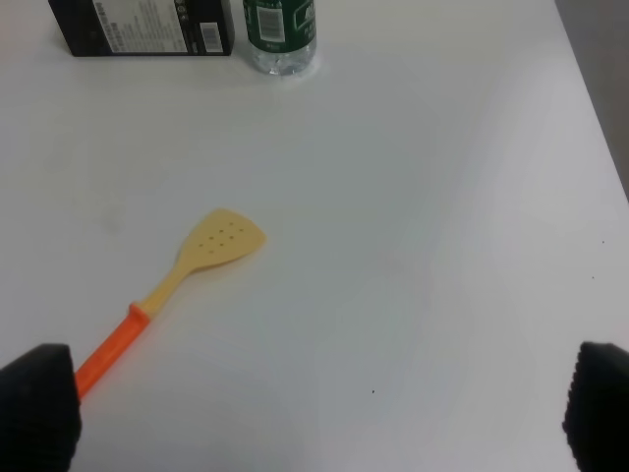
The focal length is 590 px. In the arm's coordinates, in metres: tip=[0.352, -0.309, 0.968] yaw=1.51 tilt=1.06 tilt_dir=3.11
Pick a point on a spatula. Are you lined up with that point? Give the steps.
Spatula: pixel (181, 278)
Where the gripper would land if lowered vertically: below the picture
Gap right in the picture ~ -0.106 m
Gap up in the picture ~ 0.184 m
Picture right, in the arm's axes = (cos(yaw), sin(yaw)) = (cos(1.51), sin(1.51)) = (0.061, 0.998)
Picture up, in the arm's axes = (-sin(yaw), cos(yaw)) = (-0.998, 0.061)
Move = gap right * picture right + gap up * picture up = -0.106 * (0.061, 0.998) + 0.184 * (-0.998, 0.061) = (-0.190, -0.095) m
Target = tip + move = (0.352, -0.309) + (-0.190, -0.095) = (0.162, -0.404) m
Length of the move = sqrt((-0.190)**2 + (-0.095)**2) = 0.212 m
Lined up (within 0.02 m)? 0.212 >= 0.02, so no
